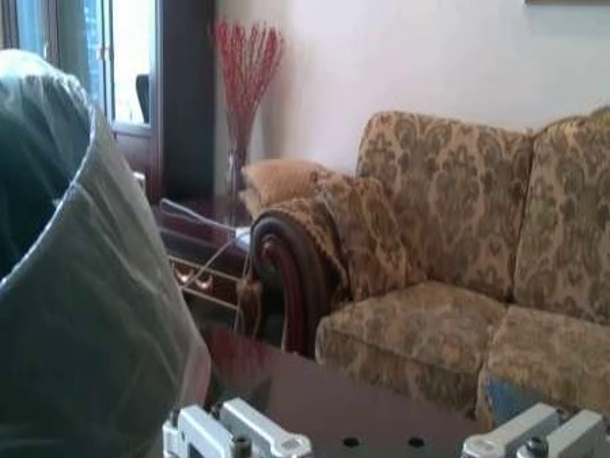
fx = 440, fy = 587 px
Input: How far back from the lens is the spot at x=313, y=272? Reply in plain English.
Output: The camera is 149 centimeters from the spot at x=313, y=272.
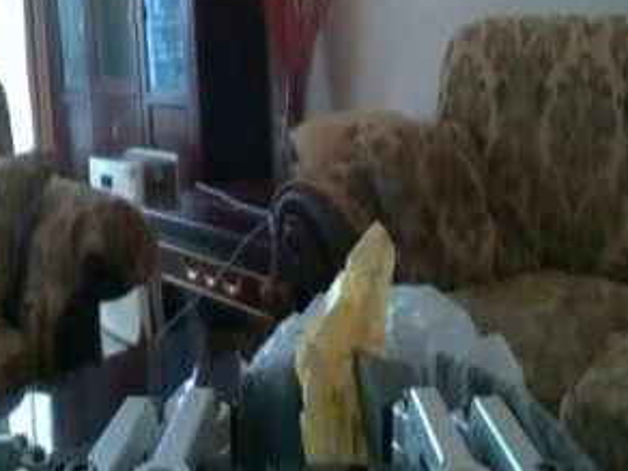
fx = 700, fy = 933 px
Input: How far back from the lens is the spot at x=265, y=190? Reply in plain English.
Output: The camera is 273 centimeters from the spot at x=265, y=190.
